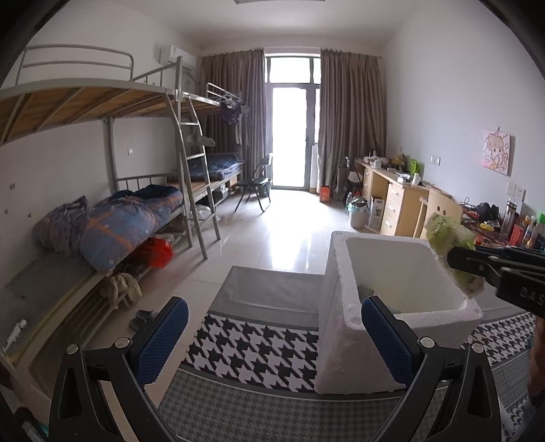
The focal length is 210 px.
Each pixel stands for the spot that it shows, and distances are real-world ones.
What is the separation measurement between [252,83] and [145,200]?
288.5cm

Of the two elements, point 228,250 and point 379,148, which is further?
point 379,148

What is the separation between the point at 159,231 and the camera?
2.03 meters

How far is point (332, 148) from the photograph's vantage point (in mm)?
3254

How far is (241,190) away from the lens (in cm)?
345.3

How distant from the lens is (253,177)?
3.03m

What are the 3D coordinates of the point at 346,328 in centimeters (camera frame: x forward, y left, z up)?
(15.6, -6.0, -7.7)

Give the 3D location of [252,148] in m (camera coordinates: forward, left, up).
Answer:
(3.417, 0.375, 1.540)

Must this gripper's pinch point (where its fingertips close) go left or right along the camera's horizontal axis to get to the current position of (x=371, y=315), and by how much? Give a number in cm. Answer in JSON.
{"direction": "right", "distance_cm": 5.2}

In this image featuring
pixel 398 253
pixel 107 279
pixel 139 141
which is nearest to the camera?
pixel 398 253

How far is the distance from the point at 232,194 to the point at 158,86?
2.39 metres

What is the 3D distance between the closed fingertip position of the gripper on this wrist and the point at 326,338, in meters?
0.15

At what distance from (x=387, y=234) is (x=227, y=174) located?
2293 millimetres

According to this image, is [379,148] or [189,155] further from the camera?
[379,148]

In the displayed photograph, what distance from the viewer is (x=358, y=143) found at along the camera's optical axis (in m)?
3.20

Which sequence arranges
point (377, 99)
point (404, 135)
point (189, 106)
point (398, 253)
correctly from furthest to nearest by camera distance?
point (377, 99) → point (404, 135) → point (189, 106) → point (398, 253)

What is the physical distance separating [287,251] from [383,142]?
273.3 cm

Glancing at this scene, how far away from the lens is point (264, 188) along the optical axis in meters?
3.28

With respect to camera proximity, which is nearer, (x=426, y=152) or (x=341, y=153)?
(x=426, y=152)

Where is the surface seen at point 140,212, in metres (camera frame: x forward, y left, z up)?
(1.074, 0.801, 0.147)

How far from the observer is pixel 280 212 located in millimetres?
2905

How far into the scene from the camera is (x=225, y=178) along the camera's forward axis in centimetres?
288.4

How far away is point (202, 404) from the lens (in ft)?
0.67

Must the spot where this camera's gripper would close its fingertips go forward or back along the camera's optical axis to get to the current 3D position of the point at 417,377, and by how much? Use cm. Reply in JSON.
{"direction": "back", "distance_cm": 8.3}

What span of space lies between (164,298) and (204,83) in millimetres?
3744

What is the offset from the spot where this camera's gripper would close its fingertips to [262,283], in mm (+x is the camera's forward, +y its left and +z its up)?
(316, 24, -65)

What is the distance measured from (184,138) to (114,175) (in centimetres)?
97.4
